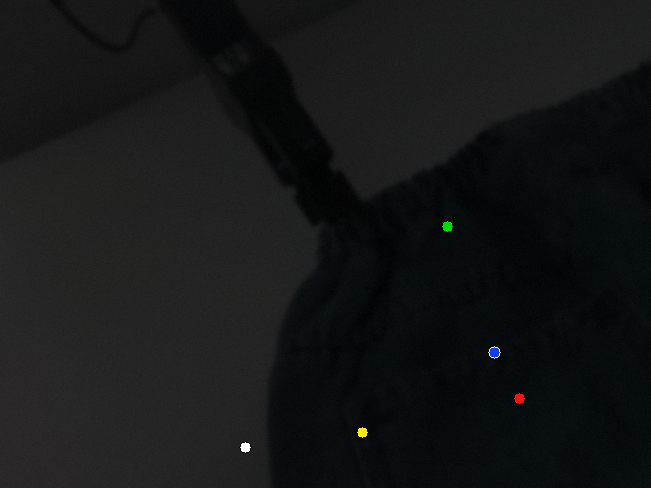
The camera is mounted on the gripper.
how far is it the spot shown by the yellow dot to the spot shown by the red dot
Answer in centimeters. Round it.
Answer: 6
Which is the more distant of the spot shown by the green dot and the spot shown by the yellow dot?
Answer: spot shown by the green dot
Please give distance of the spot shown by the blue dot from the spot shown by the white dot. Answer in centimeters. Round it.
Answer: 11
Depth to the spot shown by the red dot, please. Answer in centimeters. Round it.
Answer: 42
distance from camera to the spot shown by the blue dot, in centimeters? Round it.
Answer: 44
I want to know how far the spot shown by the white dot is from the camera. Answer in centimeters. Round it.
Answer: 46
